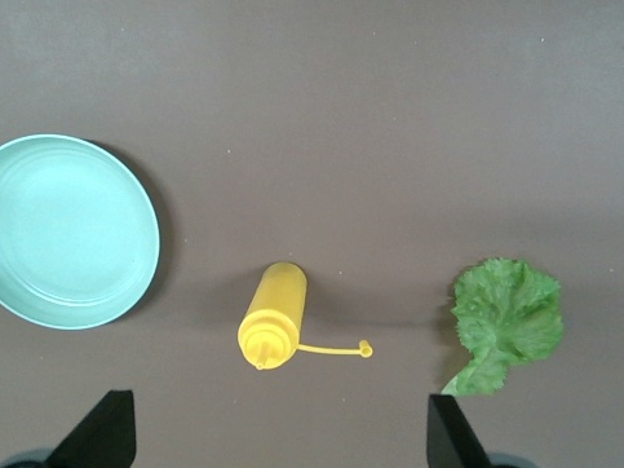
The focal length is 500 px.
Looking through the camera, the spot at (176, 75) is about 476 mm away.
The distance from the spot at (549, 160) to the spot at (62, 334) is 540 mm.
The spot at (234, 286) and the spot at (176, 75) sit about 218 mm from each other.
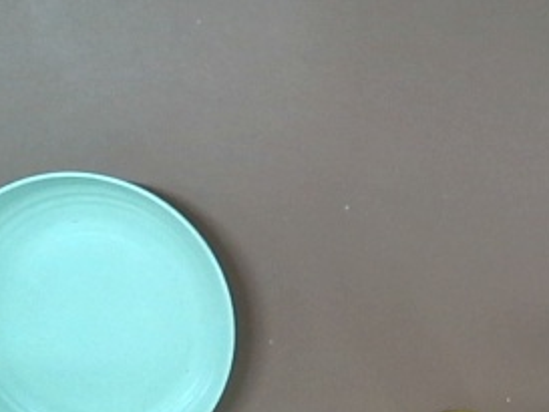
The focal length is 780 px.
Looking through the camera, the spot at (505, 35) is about 480 mm away.
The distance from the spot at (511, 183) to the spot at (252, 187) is 167 mm.
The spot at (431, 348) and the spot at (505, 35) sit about 208 mm from each other.
